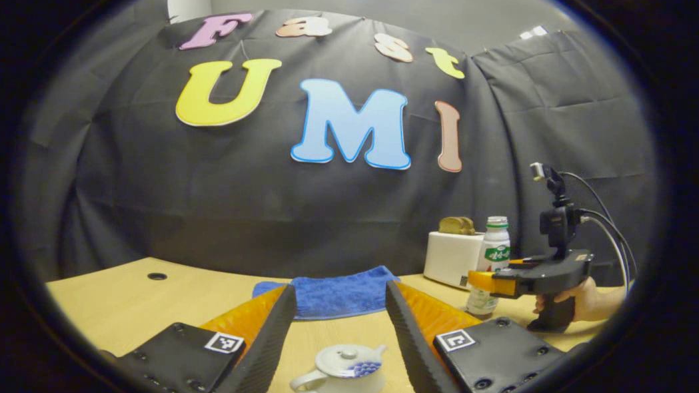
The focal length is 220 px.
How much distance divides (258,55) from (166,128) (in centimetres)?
42.6

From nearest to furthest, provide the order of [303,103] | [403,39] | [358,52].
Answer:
1. [303,103]
2. [358,52]
3. [403,39]

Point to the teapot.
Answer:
[342, 378]

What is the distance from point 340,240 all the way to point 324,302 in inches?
9.14

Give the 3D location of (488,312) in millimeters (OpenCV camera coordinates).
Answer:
(266, 250, 282)

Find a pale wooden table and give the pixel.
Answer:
(109, 296)

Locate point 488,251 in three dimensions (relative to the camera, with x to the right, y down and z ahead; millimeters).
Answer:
(243, 108, 305)

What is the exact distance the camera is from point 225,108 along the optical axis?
503mm

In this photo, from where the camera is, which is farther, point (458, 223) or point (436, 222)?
point (436, 222)

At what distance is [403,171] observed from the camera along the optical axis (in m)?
0.650

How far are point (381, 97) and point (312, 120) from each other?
0.261 metres

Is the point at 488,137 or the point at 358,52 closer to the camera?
the point at 358,52

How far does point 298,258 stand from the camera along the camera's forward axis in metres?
0.561

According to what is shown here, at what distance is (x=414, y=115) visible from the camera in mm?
686

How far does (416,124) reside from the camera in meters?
0.683

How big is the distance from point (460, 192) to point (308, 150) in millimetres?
562

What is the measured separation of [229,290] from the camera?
1.356 ft

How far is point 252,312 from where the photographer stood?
0.303 ft

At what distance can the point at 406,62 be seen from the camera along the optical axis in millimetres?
723
